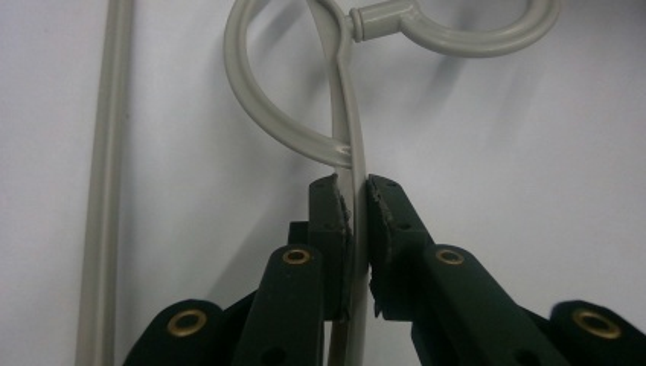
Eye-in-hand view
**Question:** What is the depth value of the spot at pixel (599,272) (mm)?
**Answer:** 138 millimetres.

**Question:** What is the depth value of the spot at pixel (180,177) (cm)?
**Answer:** 14.0 centimetres.

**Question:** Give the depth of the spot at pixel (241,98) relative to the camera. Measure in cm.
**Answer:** 10.5 centimetres.

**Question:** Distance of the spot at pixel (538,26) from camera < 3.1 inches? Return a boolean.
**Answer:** False

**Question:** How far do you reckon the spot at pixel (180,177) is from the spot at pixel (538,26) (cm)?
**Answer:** 14.3 centimetres.

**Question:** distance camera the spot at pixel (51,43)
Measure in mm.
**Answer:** 163 millimetres.

